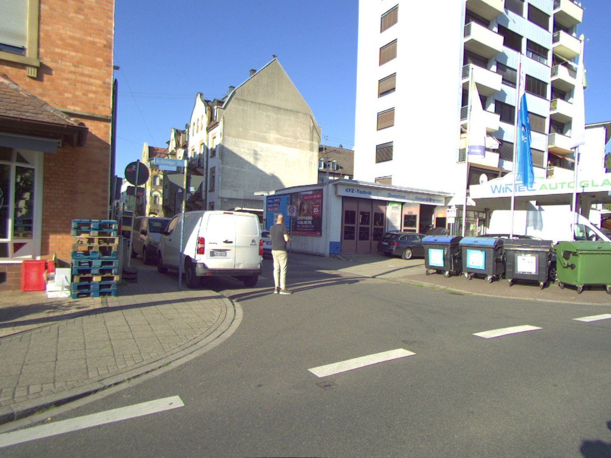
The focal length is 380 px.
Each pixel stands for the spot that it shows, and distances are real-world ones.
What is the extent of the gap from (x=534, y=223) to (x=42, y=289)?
17.1 m

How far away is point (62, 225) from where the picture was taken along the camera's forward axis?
26.1 ft

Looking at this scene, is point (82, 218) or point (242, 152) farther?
point (242, 152)

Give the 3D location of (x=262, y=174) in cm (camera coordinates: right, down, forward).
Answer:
(-462, -559, 4049)

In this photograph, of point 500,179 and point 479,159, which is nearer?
point 500,179

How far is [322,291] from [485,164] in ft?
70.7

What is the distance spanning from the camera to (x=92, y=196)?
8.23 metres

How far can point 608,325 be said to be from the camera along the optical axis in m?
6.64

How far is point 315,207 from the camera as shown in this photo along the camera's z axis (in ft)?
72.9

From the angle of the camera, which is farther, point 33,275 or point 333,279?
point 333,279

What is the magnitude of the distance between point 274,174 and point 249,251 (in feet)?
106

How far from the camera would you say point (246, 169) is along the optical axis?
39.4 metres

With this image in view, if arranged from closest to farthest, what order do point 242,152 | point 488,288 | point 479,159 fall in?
point 488,288, point 479,159, point 242,152

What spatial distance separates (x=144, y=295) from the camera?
7387 mm

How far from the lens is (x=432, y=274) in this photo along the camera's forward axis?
13762mm

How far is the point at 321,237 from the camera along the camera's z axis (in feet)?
71.3

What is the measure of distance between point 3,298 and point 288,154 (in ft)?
121

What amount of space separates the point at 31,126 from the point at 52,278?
8.70 feet

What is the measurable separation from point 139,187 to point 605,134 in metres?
49.3

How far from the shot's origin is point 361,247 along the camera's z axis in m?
22.6

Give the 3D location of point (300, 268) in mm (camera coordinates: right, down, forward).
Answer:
(-185, 1426, 14119)

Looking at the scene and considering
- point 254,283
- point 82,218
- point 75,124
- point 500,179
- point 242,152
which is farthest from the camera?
point 242,152

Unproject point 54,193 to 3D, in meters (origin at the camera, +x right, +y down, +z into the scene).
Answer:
(-5.39, -0.73, 7.84)
